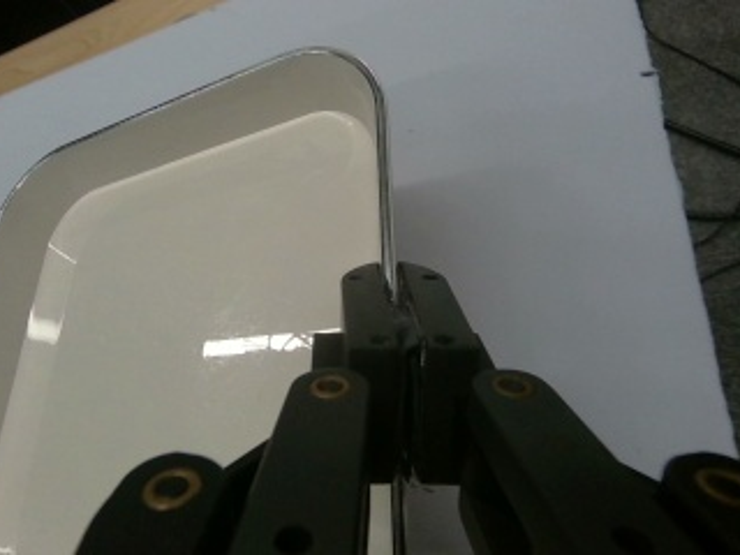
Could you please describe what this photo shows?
A black gripper is holding the rim of a shiny off-white tray with rounded corners and a dark metallic edge. The tray rests on a pale surface, with some wood visible at the top left. Dark cables lie on a grey, carpet-like floor at the right.
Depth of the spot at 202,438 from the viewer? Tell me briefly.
Roughly 6.3 inches.
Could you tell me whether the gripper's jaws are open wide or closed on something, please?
The jaws are closed on the rim of the tray.
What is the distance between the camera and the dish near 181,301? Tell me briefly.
About 7.3 inches.
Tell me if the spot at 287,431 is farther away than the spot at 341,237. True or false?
false
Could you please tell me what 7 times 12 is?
7 times 12 is 84.
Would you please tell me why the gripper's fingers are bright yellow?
They're actually black.
